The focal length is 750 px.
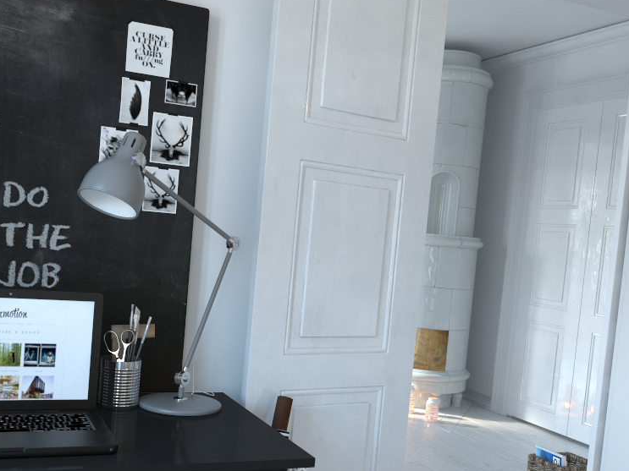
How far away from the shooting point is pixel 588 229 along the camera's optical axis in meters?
5.22

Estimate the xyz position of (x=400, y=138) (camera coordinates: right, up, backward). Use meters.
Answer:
(0.28, 0.32, -2.53)

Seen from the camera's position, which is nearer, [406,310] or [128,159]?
[128,159]

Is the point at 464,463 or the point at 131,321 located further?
the point at 464,463

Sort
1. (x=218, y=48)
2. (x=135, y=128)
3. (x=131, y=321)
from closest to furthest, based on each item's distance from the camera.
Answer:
(x=131, y=321)
(x=135, y=128)
(x=218, y=48)

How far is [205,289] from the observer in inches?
92.9

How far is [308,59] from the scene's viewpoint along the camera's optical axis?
2308 millimetres

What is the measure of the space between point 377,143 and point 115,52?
865 mm

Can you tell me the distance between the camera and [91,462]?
1496 millimetres

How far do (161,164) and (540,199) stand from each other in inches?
159

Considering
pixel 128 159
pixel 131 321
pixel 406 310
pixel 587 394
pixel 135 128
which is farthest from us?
pixel 587 394

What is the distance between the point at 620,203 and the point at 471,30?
244cm

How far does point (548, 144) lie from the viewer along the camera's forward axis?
5.65 m

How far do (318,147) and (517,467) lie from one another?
2900mm

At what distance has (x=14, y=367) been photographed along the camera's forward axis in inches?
69.2

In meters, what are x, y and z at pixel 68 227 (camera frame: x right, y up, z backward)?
(-0.70, 0.02, -2.12)

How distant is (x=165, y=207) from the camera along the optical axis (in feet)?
7.33

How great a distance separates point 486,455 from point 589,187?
1.97 m

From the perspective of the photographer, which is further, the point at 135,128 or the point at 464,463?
the point at 464,463

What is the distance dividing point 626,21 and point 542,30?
0.57m

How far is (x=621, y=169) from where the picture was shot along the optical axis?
138 inches

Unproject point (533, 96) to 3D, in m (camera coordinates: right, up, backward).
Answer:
(1.65, 1.04, -5.82)

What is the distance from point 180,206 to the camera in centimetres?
226
